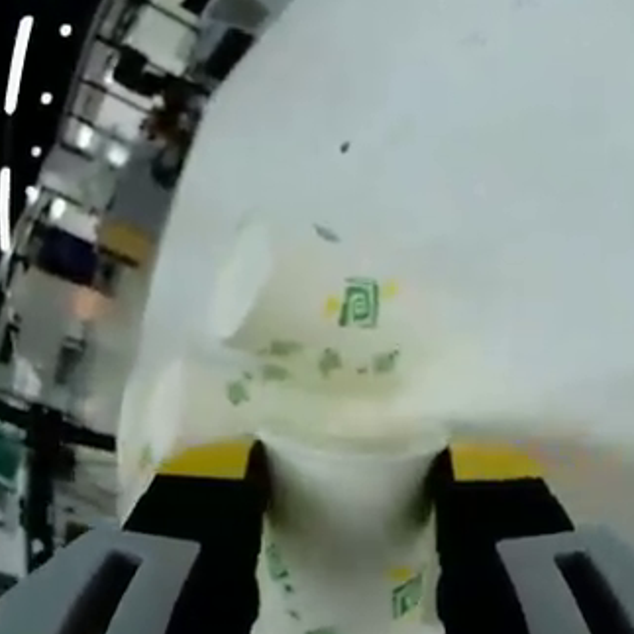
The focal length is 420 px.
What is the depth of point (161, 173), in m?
4.714
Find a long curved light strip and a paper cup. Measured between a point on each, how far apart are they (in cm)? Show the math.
Long curved light strip: pixel (24, 24), depth ≈ 257.6 cm
Paper cup: pixel (305, 301), depth ≈ 14.1 cm
Offset across the image ≈ 376.3 cm
Depth offset = 257.6 − 14.1 = 243.5 cm
Distance = √(offset across the image² + depth offset²) = √(376.3² + 243.5²) = 448.2 cm
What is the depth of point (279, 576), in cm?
9.9
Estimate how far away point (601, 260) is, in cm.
12.8
